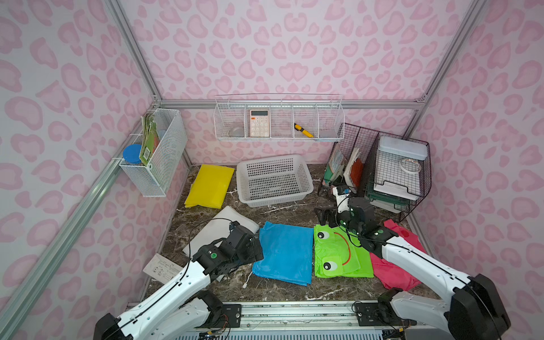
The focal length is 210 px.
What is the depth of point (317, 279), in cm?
82.8
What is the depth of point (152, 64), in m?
0.853
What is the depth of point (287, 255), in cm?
86.5
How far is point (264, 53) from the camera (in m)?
0.841
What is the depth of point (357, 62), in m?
0.862
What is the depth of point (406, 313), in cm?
59.6
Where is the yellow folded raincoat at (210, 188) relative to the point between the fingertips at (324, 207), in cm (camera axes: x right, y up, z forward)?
-54.3, 6.3, 28.2
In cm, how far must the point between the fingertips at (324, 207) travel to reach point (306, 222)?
18.7
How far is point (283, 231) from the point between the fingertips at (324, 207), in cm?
21.6
